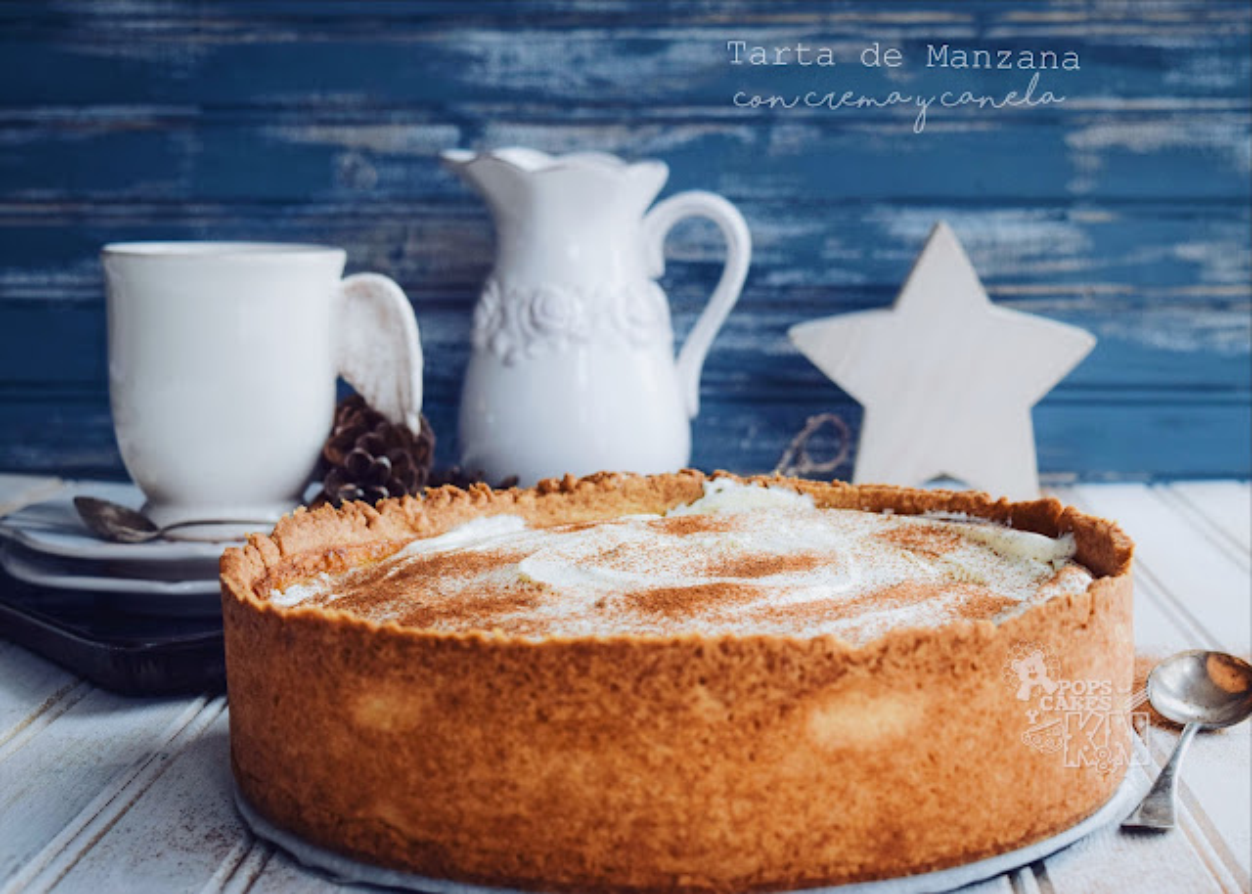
In terms of distance to the camera, which is greater: the white ceramic mug or the wooden star ornament? Answer: The wooden star ornament.
Depth to the silver spoon at (135, 521), please. Round it. Answer: Approximately 94 cm.
Looking at the white ceramic pitcher, how wide is it? Round it. Answer: Approximately 16 cm.
Would you mind estimating how wide the wooden star ornament is? Round it. Answer: Approximately 13 cm.
What does the pine cone at (372, 456) measure across? Round it. Answer: Approximately 5 cm.
